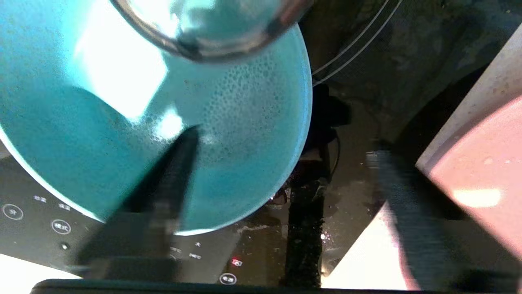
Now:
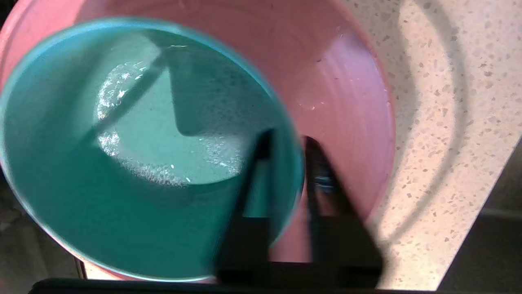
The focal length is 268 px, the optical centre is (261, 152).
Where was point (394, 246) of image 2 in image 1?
out of view
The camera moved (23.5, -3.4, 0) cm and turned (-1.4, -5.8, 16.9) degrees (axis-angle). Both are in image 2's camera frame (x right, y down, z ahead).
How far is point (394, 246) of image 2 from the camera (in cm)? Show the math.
Match in image 1: out of view, so can't triangulate
Depth ≈ 20.1 cm
